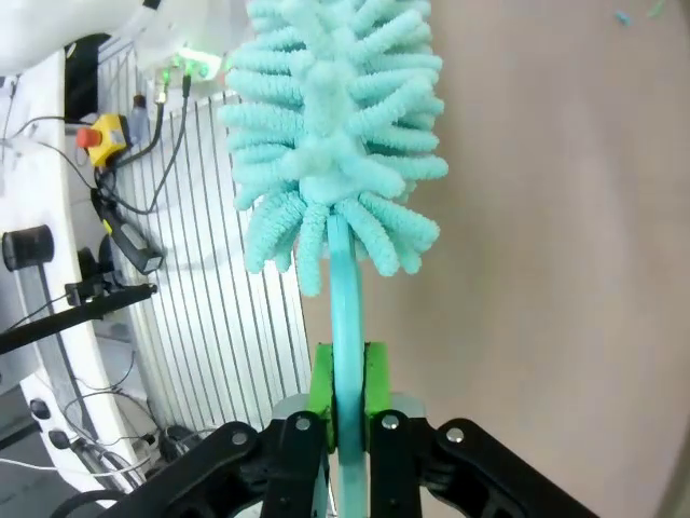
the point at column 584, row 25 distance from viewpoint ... 26.3 cm.
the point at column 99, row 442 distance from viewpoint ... 73.2 cm.
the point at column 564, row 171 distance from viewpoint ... 30.2 cm.
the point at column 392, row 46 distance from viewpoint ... 10.7 cm.
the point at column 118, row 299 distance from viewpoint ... 48.7 cm.
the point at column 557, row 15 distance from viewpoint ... 27.0 cm.
